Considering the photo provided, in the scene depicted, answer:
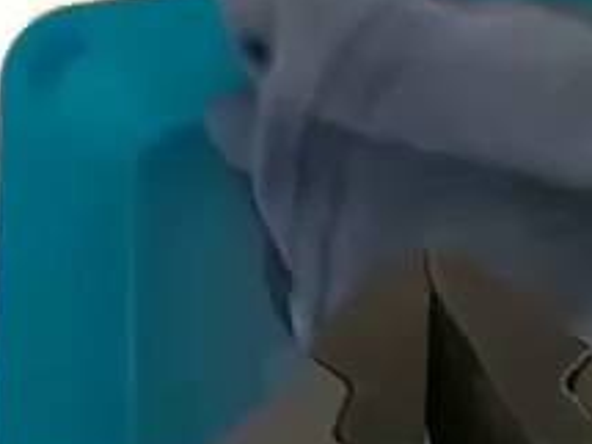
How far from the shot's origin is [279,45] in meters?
0.163

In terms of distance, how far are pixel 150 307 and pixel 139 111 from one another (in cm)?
5.4

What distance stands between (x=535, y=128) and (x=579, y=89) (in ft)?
0.034

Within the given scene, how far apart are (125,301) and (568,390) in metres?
0.191

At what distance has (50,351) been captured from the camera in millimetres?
215

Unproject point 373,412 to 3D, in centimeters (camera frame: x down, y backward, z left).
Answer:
(1.4, -6.7, -0.6)

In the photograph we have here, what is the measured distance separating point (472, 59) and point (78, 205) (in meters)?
0.118

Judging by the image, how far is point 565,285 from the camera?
0.568 ft

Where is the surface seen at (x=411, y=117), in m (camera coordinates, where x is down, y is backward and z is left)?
(-0.019, -0.161, -0.021)

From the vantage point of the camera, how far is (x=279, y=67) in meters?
0.164

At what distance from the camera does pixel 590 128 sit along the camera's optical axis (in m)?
0.157

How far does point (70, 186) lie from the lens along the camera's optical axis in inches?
9.00

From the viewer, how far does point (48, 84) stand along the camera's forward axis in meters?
0.223

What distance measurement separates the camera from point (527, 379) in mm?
72

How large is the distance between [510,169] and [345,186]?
32 millimetres

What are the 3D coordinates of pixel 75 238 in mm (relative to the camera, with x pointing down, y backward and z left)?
(4, -230, 55)

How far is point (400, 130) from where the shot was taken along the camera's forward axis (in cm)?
16.2
